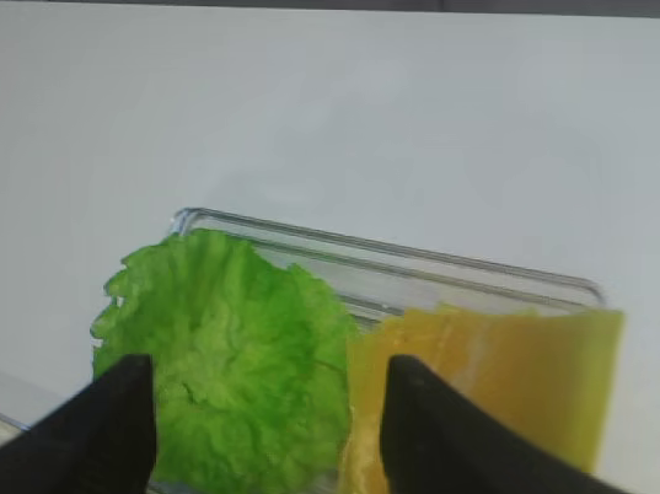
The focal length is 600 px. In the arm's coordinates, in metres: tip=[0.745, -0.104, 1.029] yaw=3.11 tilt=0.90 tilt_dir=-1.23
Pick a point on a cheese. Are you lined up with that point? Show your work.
Cheese: pixel (488, 381)
Where the gripper would land if lowered vertically: (431, 489)
Offset right in the picture ≈ 0.035 m
Offset up in the picture ≈ 0.035 m
Picture right, in the arm's axes = (cos(yaw), sin(yaw)) = (cos(3.11), sin(3.11)) = (-1.000, 0.032)
Picture up, in the arm's axes = (-sin(yaw), cos(yaw)) = (-0.032, -1.000)
Move = offset right × picture right + offset up × picture up = 0.035 × (-1.000, 0.032) + 0.035 × (-0.032, -1.000) = (-0.036, -0.034) m
Target = tip + move = (0.745, -0.104) + (-0.036, -0.034) = (0.709, -0.138) m
Length of the move = √((-0.036)² + (-0.034)²) = 0.050 m
Lined up (within 0.02 m)? 0.050 ≥ 0.02, so no
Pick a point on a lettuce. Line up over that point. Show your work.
Lettuce: pixel (230, 381)
Where the gripper would land if lowered vertically: (431, 489)
Offset right in the picture ≈ -0.079 m
Offset up in the picture ≈ 0.046 m
Picture right, in the arm's axes = (cos(yaw), sin(yaw)) = (cos(3.11), sin(3.11)) = (-1.000, 0.032)
Picture up, in the arm's axes = (-sin(yaw), cos(yaw)) = (-0.032, -1.000)
Move = offset right × picture right + offset up × picture up = -0.079 × (-1.000, 0.032) + 0.046 × (-0.032, -1.000) = (0.078, -0.049) m
Target = tip + move = (0.745, -0.104) + (0.078, -0.049) = (0.823, -0.153) m
Length of the move = √(0.078² + (-0.049)²) = 0.092 m
Already lined up (within 0.02 m)? 0.092 ≥ 0.02, so no
